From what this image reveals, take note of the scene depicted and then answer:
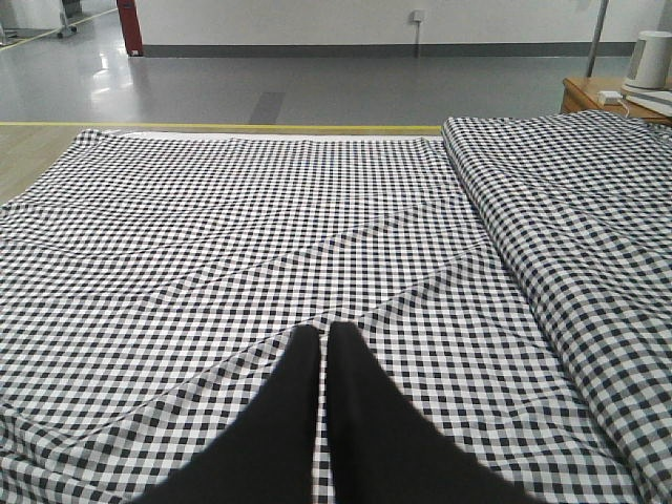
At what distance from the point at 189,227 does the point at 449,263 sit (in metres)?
0.520

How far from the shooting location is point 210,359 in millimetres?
728

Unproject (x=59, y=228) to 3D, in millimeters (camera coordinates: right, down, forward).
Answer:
(-540, -7, 1063)

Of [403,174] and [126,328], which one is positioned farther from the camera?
[403,174]

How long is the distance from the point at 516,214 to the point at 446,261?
0.488ft

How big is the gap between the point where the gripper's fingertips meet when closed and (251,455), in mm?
53

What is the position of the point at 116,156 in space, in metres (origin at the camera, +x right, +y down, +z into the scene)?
(-0.554, -0.198, 1.384)

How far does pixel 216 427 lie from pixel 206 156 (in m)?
0.895

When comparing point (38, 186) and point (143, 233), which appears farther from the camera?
point (38, 186)

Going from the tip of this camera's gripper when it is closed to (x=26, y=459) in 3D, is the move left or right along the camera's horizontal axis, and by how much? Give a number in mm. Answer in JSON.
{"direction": "left", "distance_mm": 327}

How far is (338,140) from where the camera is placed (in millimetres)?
1483

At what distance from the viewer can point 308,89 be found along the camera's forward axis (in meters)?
3.818

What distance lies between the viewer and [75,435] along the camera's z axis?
61.9 cm

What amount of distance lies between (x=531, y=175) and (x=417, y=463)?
1.096 meters

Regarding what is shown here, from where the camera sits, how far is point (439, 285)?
2.835ft

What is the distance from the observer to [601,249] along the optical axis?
2.674 ft

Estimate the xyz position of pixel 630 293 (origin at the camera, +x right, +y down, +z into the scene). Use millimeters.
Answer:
(416, 84, 715)

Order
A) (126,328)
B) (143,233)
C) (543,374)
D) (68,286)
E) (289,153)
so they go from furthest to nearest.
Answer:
(289,153)
(143,233)
(68,286)
(126,328)
(543,374)

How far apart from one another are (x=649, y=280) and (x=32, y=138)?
3195 millimetres

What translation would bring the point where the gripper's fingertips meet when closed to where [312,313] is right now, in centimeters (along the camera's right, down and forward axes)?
(-2.0, 9.9, 69.5)

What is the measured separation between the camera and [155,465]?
587mm

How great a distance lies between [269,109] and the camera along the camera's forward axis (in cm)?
344.6

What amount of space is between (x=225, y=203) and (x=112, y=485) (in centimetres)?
67.1

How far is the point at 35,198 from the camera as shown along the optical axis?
1.181 m

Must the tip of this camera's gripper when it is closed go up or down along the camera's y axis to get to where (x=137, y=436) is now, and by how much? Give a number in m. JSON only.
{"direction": "down", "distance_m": 0.209}

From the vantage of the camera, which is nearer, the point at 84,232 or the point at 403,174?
the point at 84,232

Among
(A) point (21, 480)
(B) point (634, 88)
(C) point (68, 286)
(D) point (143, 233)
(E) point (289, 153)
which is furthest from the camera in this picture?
(B) point (634, 88)
